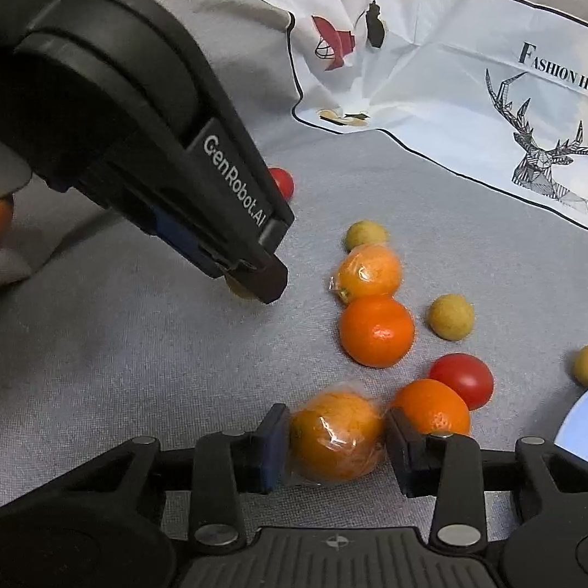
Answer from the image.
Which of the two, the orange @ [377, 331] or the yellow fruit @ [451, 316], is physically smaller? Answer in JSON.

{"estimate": "yellow fruit"}

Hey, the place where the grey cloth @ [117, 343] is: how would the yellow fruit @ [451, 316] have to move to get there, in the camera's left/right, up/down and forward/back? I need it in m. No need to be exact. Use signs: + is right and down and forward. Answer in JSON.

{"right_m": -0.18, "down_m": 0.01, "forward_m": -0.02}

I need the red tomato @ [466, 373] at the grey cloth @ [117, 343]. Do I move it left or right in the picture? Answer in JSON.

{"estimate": "left"}

